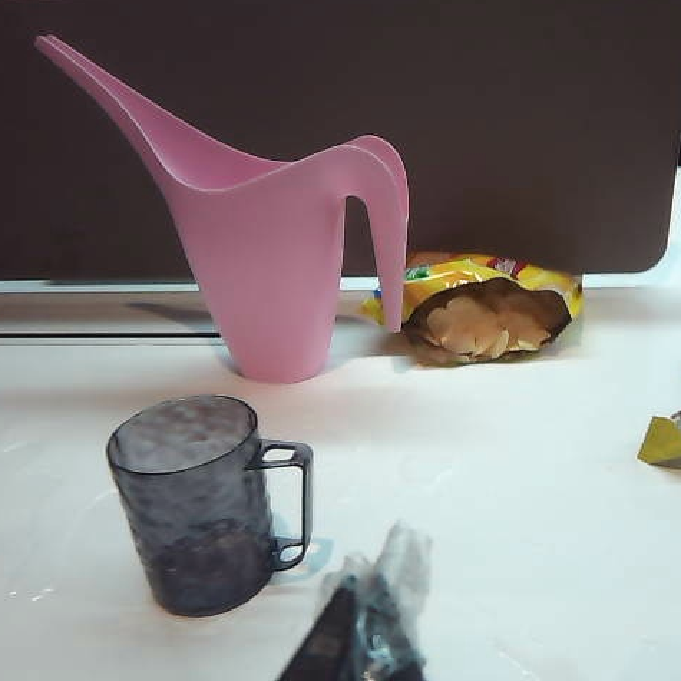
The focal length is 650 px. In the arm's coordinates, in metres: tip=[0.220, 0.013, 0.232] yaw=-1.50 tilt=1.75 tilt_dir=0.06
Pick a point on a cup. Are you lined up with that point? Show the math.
Cup: at (231, 555)
Spot straight below the gripper: below the picture
Error right in the picture ≈ -0.108 m
Error up in the picture ≈ 0.207 m
Picture right, in the arm's axes = (cos(yaw), sin(yaw)) = (cos(-1.50), sin(-1.50)) = (0.071, -0.997)
Picture up, in the arm's axes = (-sin(yaw), cos(yaw)) = (0.997, 0.071)
Move = error right × picture right + error up × picture up = -0.108 × (0.071, -0.997) + 0.207 × (0.997, 0.071) = (0.199, 0.122) m
New position = tip + move = (0.220, 0.013) + (0.199, 0.122) = (0.419, 0.135) m
Distance to move = √(0.199² + 0.122²) = 0.233 m
Lined up (within 0.02 m)? 0.233 ≥ 0.02, so no
